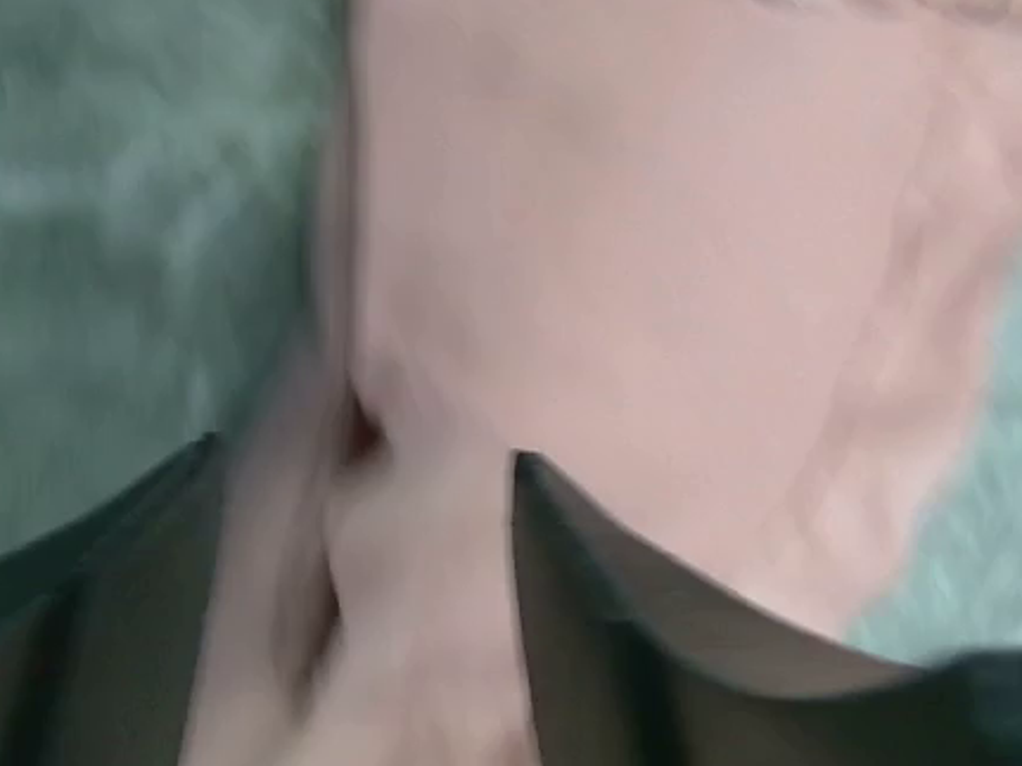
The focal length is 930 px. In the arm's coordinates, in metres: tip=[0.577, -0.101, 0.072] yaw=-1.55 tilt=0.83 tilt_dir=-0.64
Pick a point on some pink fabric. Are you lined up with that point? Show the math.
Pink fabric: at (719, 84)
Spot straight below the gripper: (252, 397)
Error right in the image ≈ 0.124 m
Error up in the image ≈ 0.062 m
Image right, in the arm's axes = (cos(yaw), sin(yaw)) = (cos(-1.55), sin(-1.55)) = (0.021, -1.000)
Image up, in the arm's axes = (-sin(yaw), cos(yaw)) = (1.000, 0.021)
Move = error right * image right + error up * image up = 0.124 * (0.021, -1.000) + 0.062 * (1.000, 0.021) = (0.065, -0.123) m
New position = tip + move = (0.577, -0.101) + (0.065, -0.123) = (0.642, -0.224) m
Length of the move = sqrt(0.065^2 + (-0.123)^2) = 0.139 m
Lined up (within 0.02 m)? 0.139 >= 0.02, so no
